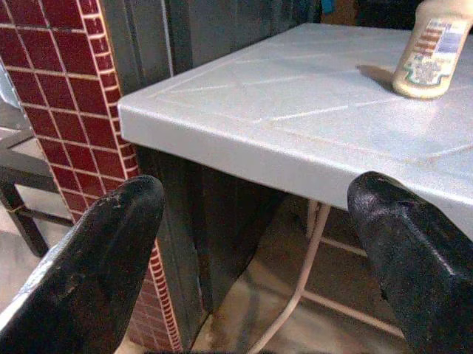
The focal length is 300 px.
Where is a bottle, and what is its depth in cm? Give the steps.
Location: (432, 51)
Edge pixels: (410, 38), (459, 55)
Size in pixels = √((459 - 410)² + (55 - 38)²) = 52 px
True size ≈ 5.3 cm
Distance from the camera = focal length × true size / size in pixels = 300 × 5.3 / 52 = 30.6 cm
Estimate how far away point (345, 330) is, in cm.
82.9
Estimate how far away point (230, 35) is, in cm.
51.2
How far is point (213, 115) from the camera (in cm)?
29.6
